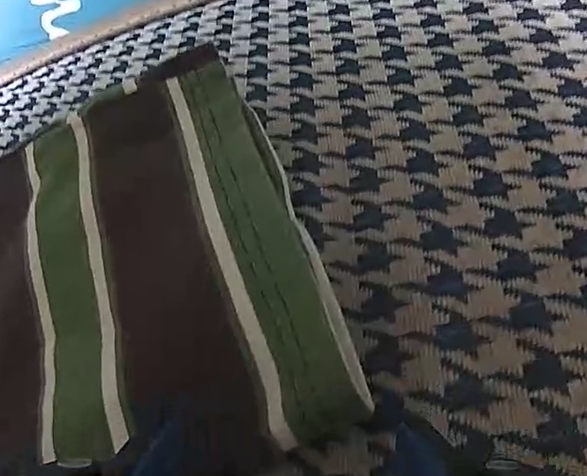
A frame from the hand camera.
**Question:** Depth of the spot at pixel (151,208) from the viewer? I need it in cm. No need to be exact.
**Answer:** The distance from the camera to the spot at pixel (151,208) comes out to 26 cm.

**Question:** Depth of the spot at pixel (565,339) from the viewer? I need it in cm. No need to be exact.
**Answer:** The distance from the camera to the spot at pixel (565,339) comes out to 19 cm.

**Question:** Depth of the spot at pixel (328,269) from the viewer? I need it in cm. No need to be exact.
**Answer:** The distance from the camera to the spot at pixel (328,269) comes out to 26 cm.

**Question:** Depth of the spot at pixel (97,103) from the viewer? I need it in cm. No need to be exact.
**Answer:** The distance from the camera to the spot at pixel (97,103) comes out to 31 cm.

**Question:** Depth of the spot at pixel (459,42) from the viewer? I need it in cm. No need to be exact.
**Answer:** The distance from the camera to the spot at pixel (459,42) comes out to 33 cm.

